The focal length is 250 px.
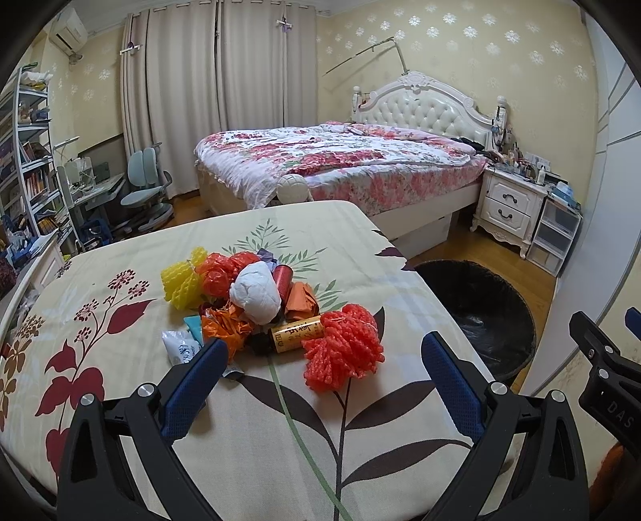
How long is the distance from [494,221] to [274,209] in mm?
1793

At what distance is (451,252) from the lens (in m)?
1.51

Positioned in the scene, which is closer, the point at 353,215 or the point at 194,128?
the point at 353,215

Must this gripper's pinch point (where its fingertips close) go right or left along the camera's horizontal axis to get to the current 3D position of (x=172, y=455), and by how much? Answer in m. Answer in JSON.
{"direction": "left", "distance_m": 0.038}

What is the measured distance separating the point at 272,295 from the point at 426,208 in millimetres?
1226

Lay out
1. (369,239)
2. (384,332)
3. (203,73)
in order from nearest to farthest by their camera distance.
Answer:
(384,332) → (369,239) → (203,73)

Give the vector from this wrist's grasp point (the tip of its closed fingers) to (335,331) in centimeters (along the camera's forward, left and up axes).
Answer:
(4.8, -1.0, -1.1)

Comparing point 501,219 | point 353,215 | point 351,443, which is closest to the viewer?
point 351,443

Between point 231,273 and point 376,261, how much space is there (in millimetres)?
195

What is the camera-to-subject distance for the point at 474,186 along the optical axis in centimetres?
151.0

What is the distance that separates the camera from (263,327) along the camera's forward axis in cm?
22.1

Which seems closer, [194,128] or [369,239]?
[369,239]

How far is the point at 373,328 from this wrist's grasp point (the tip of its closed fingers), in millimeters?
71

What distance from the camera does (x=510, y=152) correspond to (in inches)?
56.28

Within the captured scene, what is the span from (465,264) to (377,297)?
284 millimetres

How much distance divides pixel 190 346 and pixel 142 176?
2.58 m

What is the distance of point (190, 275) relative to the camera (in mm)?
251

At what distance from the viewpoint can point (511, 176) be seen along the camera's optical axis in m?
1.31

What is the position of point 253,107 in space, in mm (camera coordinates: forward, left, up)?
(2459, 843, 1983)

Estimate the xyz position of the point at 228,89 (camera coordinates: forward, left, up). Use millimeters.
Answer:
(2158, 1095, 2098)

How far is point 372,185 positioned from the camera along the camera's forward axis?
2.938 ft

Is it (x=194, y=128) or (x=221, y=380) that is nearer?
(x=221, y=380)

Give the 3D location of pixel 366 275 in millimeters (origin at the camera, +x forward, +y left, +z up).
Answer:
(313, -57, -7)

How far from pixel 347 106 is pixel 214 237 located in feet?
10.69

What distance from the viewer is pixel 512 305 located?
36.6cm

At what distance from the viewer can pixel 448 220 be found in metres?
1.51

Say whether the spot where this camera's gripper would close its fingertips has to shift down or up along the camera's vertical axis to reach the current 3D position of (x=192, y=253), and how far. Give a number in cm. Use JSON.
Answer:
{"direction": "up", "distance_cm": 5.3}
